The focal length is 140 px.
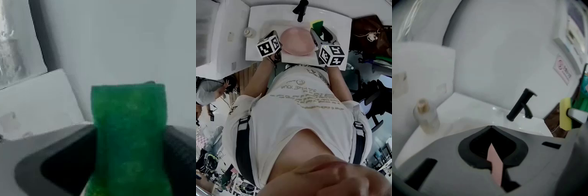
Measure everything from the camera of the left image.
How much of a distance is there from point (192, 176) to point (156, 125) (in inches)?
1.73

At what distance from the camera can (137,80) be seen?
0.373 metres

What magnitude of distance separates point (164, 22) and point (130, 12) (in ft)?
0.309

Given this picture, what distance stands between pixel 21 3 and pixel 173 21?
0.594 m

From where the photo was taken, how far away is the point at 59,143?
8.9cm

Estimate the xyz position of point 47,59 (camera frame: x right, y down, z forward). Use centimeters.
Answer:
(-26.9, -19.2, 73.4)

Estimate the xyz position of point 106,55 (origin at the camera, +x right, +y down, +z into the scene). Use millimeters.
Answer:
(23, -127, 418)

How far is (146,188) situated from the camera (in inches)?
4.29

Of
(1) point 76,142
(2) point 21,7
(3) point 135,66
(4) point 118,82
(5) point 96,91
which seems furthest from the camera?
(2) point 21,7

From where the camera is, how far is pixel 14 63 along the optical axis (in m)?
0.520

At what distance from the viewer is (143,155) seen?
10.9 centimetres

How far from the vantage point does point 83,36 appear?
1.505ft

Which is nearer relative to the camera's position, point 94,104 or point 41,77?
point 94,104

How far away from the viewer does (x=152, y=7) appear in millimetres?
251

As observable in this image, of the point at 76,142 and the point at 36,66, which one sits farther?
the point at 36,66

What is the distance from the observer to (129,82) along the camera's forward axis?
397 mm

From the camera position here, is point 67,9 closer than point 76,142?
No

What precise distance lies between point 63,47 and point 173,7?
1.548 ft

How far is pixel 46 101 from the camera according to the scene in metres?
0.542

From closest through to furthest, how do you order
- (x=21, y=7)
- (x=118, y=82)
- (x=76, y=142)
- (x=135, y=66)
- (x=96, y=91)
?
(x=76, y=142) < (x=96, y=91) < (x=135, y=66) < (x=118, y=82) < (x=21, y=7)

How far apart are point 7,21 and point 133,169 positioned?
63.0cm

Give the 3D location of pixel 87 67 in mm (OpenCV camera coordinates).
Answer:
(-39, -106, 507)

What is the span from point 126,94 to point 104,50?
0.336m
